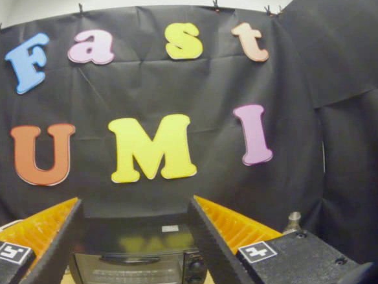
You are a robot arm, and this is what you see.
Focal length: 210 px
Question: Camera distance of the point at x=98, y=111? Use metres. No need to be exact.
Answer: The point at x=98, y=111 sits about 0.80 metres away.

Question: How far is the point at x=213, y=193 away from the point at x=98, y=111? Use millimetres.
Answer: Approximately 624 millimetres.

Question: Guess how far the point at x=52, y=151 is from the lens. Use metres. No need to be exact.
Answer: That's 0.72 metres.

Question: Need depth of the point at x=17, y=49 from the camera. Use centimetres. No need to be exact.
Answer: Roughly 70 centimetres from the viewpoint.

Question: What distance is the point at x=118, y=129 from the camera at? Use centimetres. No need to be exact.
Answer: 81 centimetres or so.

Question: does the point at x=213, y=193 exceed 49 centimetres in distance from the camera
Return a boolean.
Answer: True

